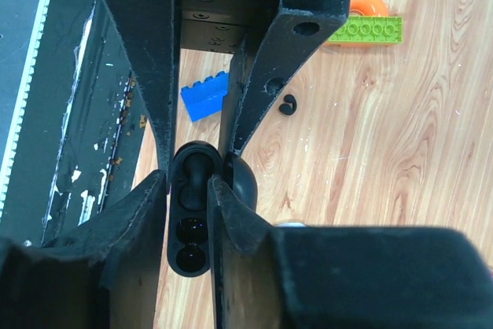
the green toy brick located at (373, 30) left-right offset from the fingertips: 22 centimeters to the right
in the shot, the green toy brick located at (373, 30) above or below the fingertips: above
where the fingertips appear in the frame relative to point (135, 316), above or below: above
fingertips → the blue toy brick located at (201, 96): 26 centimeters
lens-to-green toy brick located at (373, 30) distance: 41 centimeters
